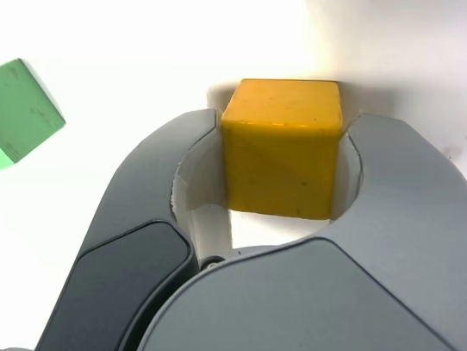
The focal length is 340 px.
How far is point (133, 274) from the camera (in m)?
0.065
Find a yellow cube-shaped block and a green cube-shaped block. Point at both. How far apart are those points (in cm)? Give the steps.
Yellow cube-shaped block: at (281, 147), depth ≈ 10.9 cm
Green cube-shaped block: at (3, 118), depth ≈ 15.1 cm
Difference across the image ≈ 12.0 cm
Depth difference = 15.1 - 10.9 = 4.2 cm
Distance = √(difference across the image² + depth difference²) = √(12.0² + 4.2²) = 12.7 cm
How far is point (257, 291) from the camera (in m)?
0.056
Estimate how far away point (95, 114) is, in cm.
17.4
